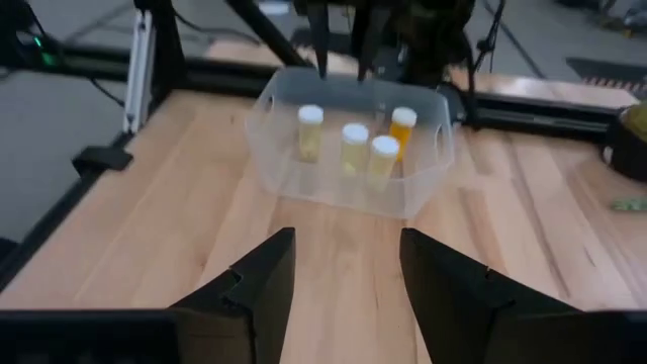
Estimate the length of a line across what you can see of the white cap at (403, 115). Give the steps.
Actual size ≈ 2.6 cm
Edges: (392, 112), (415, 120)
Size in the image = √((415 − 392)² + (120 − 112)²) = 24 px
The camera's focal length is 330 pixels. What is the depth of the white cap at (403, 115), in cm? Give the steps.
Distance = focal length × actual size ÷ size in the image = 330 × 2.6 ÷ 24 = 35.8 cm
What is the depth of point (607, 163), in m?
0.431
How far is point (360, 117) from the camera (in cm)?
41.6
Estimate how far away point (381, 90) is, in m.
0.378
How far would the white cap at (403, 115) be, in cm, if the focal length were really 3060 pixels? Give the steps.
Distance = focal length × actual size ÷ size in the image = 3060 × 2.6 ÷ 24 = 331.5 cm
